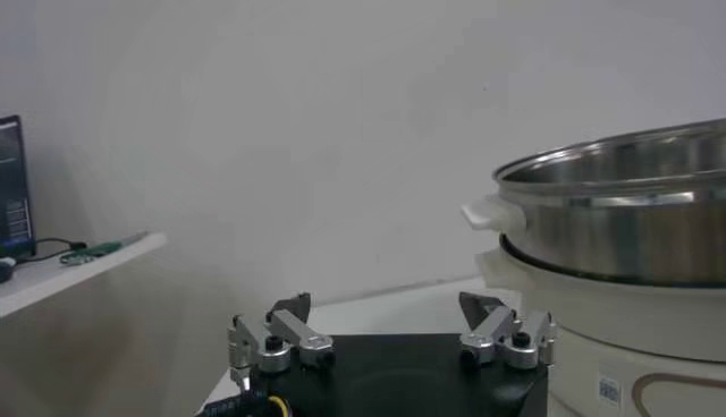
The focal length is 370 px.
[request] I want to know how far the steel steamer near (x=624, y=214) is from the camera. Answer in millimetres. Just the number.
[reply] 246
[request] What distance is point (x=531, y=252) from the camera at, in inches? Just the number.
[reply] 12.9
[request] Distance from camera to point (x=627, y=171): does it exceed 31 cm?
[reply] yes
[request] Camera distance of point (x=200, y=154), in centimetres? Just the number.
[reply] 68.9
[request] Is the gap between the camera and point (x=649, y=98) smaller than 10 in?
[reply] no
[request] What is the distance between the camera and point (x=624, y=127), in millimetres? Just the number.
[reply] 618
